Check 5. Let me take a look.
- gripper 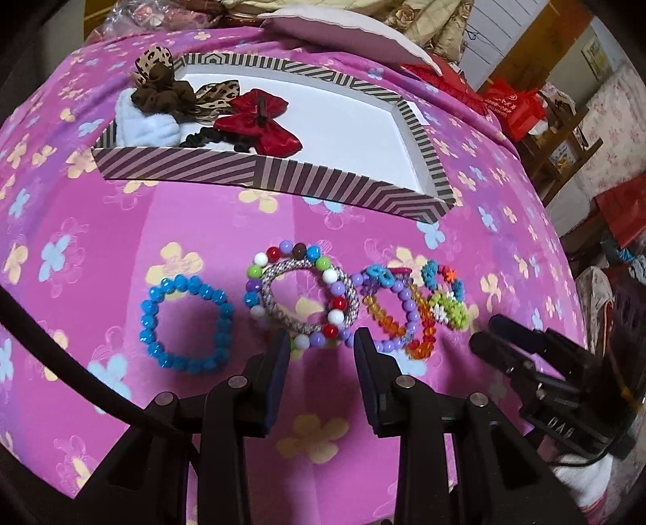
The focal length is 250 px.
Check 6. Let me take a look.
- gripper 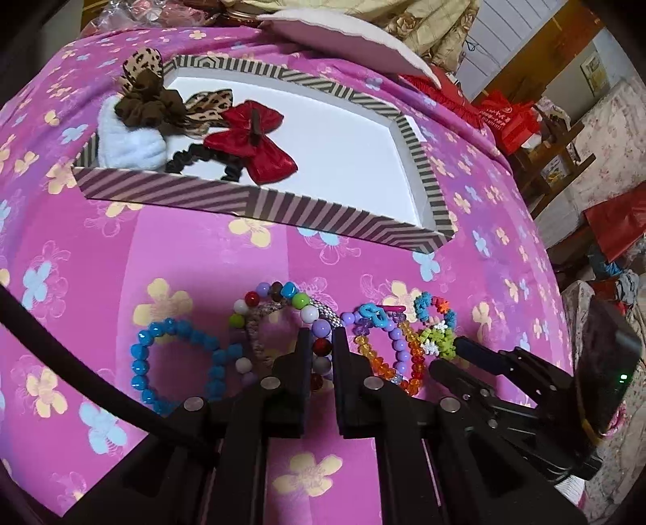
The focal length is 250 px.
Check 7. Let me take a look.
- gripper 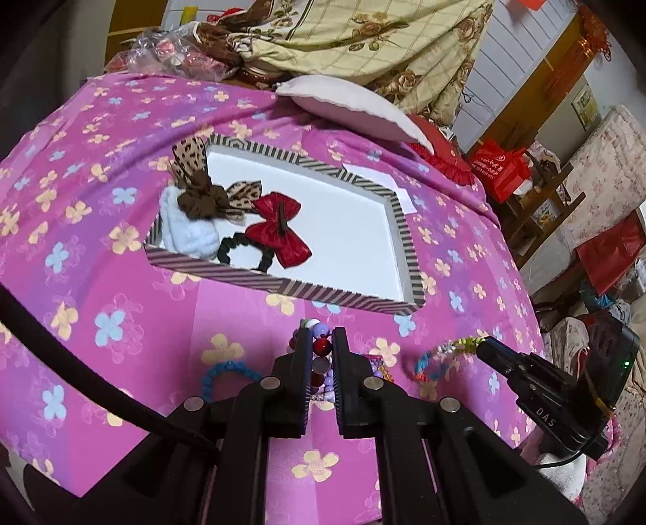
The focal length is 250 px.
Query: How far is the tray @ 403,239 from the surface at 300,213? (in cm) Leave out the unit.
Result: 16.4
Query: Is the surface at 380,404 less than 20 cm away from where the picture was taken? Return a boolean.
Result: true
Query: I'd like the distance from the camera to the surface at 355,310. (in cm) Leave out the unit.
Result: 29.8
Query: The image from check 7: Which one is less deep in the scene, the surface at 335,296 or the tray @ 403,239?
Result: surface at 335,296
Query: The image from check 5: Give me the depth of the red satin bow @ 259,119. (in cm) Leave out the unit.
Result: 19.4
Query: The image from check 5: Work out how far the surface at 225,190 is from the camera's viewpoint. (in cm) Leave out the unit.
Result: 17.9
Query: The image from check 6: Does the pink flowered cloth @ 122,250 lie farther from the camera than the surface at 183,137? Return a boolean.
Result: false
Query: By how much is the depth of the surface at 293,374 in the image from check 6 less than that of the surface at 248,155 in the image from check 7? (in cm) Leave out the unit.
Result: 26.6
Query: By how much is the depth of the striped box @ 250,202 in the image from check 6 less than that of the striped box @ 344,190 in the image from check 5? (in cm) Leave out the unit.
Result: 3.3
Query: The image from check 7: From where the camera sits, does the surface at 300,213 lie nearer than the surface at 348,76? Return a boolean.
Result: true
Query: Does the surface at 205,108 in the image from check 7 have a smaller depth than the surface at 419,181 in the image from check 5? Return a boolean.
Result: false
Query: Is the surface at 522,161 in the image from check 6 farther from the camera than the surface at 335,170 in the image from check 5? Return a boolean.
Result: true
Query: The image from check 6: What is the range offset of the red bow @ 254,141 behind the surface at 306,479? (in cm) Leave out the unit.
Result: 6.8
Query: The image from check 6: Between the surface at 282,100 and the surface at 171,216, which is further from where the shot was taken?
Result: surface at 282,100
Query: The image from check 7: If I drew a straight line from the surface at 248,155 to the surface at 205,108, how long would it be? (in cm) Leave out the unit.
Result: 22.6
